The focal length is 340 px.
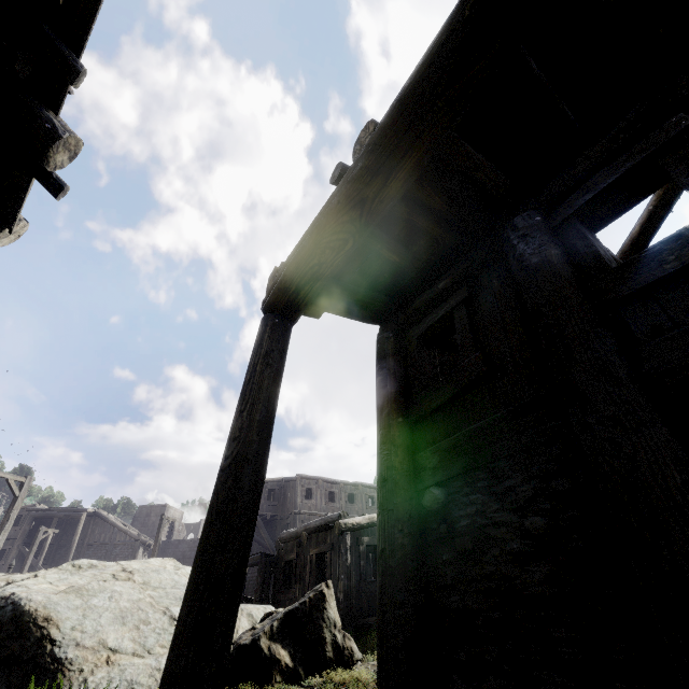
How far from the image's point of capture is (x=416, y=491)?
13.6 ft

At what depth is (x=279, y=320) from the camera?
438 centimetres

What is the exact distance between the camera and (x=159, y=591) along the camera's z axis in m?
7.55

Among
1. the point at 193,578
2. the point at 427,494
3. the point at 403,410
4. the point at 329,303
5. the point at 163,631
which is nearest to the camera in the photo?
the point at 193,578

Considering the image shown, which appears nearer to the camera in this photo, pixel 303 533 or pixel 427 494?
pixel 427 494

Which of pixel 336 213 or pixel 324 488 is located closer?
pixel 336 213

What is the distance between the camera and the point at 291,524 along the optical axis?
26.7 metres

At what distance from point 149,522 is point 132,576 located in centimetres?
5042

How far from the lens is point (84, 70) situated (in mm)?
3523

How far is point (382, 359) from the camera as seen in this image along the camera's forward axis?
17.4 ft

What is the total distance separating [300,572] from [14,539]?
36.4 meters

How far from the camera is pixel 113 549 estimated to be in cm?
3462

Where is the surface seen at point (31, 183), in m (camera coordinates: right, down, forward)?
(-4.18, -2.15, 4.60)

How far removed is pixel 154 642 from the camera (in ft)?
20.3

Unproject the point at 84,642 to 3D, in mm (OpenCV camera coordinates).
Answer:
(-4195, 4803, 5559)

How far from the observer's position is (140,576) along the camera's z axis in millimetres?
7750

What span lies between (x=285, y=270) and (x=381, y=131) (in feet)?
5.88

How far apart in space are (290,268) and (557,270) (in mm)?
2758

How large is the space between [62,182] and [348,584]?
11.8 m

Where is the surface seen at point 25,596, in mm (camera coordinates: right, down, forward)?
(-5208, 4119, 5621)

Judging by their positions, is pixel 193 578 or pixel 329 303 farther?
pixel 329 303

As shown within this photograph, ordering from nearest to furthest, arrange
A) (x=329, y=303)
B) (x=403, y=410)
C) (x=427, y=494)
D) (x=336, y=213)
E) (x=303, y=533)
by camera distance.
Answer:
(x=336, y=213) → (x=427, y=494) → (x=403, y=410) → (x=329, y=303) → (x=303, y=533)

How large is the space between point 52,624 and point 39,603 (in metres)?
0.44
